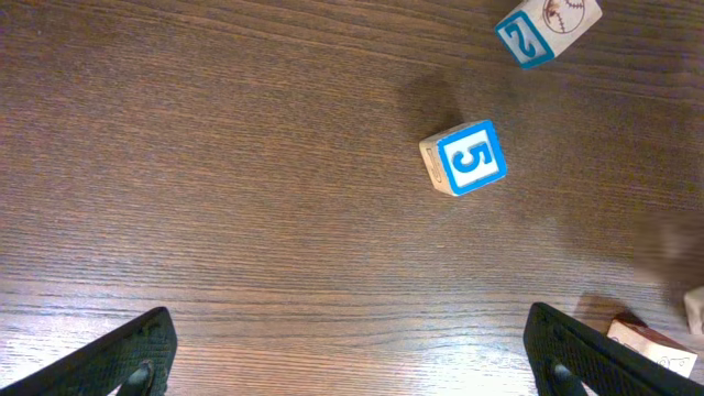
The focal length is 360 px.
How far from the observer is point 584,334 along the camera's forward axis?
77 millimetres

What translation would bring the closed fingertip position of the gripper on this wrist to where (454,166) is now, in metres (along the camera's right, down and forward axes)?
(0.051, -0.050, 0.081)

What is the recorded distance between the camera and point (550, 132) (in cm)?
21.0

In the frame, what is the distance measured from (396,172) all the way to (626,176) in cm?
14.5

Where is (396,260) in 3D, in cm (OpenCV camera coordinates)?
(2.6, 3.6, 21.2)

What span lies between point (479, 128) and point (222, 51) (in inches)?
5.44

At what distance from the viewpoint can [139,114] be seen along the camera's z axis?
188 mm

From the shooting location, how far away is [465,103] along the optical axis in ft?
0.67

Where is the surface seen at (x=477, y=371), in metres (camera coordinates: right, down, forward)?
(0.080, 0.110, 0.227)

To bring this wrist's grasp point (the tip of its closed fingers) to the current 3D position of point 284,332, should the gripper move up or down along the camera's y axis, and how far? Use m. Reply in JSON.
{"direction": "down", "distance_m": 0.046}

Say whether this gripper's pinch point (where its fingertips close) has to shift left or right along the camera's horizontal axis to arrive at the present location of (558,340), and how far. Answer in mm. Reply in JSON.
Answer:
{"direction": "right", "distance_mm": 48}

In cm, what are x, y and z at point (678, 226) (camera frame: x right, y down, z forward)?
(20.8, 1.7, 22.6)

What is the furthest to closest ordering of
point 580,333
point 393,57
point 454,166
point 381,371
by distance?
point 381,371 > point 393,57 > point 454,166 > point 580,333

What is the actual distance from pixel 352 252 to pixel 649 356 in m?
0.18

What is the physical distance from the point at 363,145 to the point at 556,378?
14.5cm

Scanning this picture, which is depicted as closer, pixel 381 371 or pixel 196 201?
pixel 196 201

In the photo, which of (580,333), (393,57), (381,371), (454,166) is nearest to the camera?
(580,333)

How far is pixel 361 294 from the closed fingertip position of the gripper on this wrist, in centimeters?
12.0

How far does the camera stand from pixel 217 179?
19.6 centimetres

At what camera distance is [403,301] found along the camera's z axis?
0.22 m

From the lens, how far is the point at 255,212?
0.20 metres

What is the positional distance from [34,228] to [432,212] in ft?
0.72

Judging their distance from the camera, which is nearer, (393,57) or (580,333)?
(580,333)

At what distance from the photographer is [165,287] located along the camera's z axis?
7.94 inches

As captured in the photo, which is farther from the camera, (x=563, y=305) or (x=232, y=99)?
(x=563, y=305)

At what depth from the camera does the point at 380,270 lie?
0.21 metres

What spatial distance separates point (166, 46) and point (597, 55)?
0.793 feet
